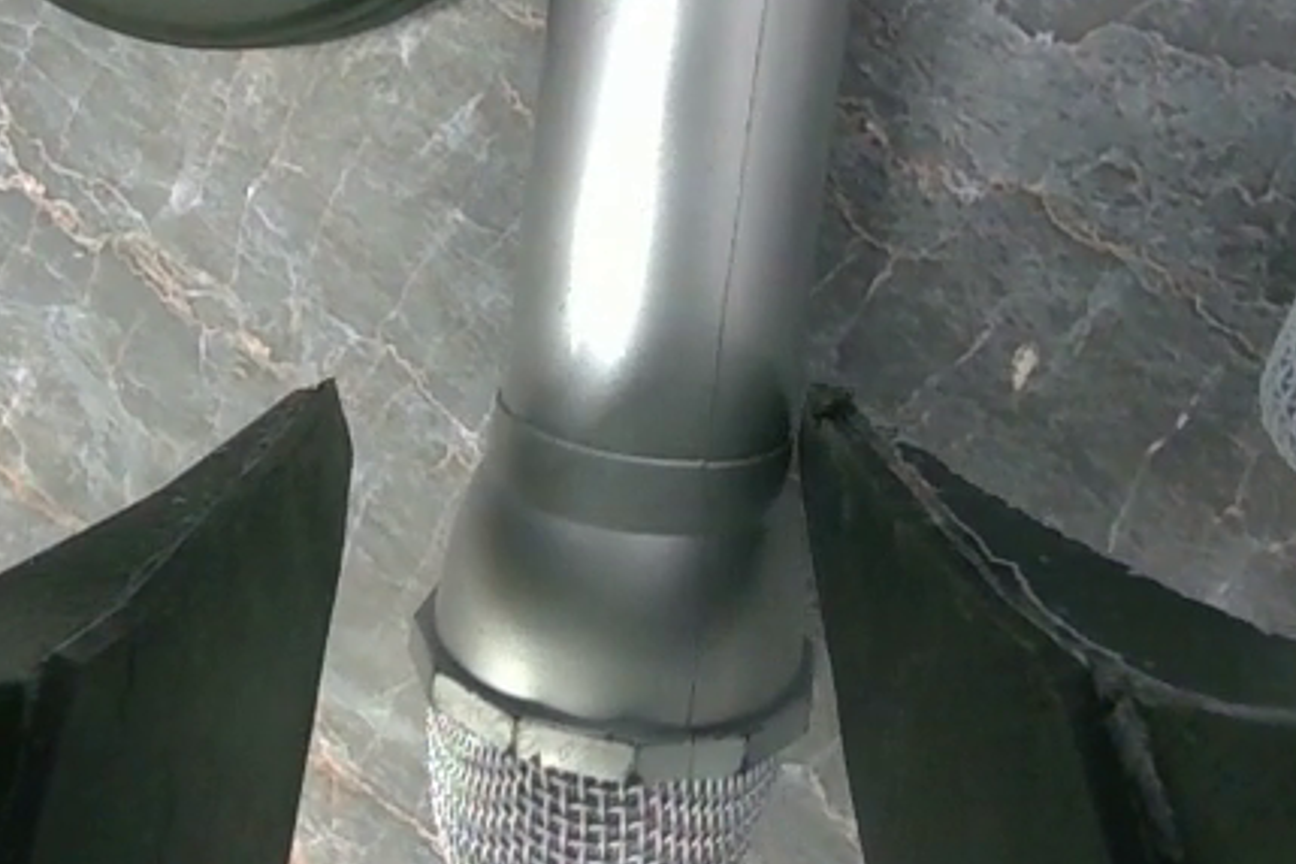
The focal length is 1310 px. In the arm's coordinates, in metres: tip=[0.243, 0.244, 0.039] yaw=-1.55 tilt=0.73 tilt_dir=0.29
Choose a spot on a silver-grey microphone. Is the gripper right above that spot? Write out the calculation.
Silver-grey microphone: pixel (614, 657)
Spot straight below the gripper: (572, 413)
Error right in the image ~ 0.009 m
Error up in the image ~ -0.022 m
Image right, in the arm's axes = (cos(yaw), sin(yaw)) = (cos(-1.55), sin(-1.55)) = (0.021, -1.000)
Image up, in the arm's axes = (-sin(yaw), cos(yaw)) = (1.000, 0.021)
Move = error right * image right + error up * image up = 0.009 * (0.021, -1.000) + (-0.022) * (1.000, 0.021) = (-0.022, -0.009) m
Goal = tip + move = (0.243, 0.244) + (-0.022, -0.009) = (0.221, 0.235) m
Length of the move = sqrt((-0.022)**2 + (-0.009)**2) = 0.024 m
Lined up (within 0.02 m)? 0.024 >= 0.02, so no
